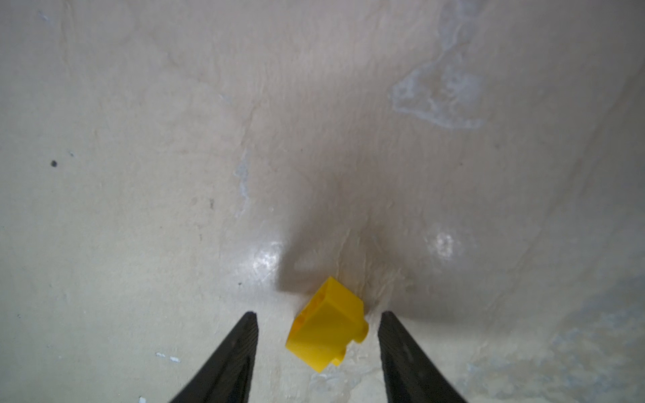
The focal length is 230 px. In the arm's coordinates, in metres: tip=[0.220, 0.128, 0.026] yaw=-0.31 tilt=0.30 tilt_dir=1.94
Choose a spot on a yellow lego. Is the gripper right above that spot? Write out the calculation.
Yellow lego: pixel (330, 322)
Going straight down, the gripper lands at: (317, 324)
Offset right in the image ≈ 0.005 m
Offset up in the image ≈ 0.002 m
Image right, in the arm's axes = (cos(yaw), sin(yaw)) = (cos(-0.31), sin(-0.31)) = (0.952, -0.305)
Image up, in the arm's axes = (-sin(yaw), cos(yaw)) = (0.305, 0.952)
Move = offset right · image right + offset up · image up = 0.005 · (0.952, -0.305) + 0.002 · (0.305, 0.952) = (0.005, 0.000) m
New position = tip + move = (0.220, 0.128) + (0.005, 0.000) = (0.225, 0.128) m
Length of the move = √(0.005² + 0.000²) = 0.005 m
Lined up (within 0.02 m)? 0.005 < 0.02, so yes
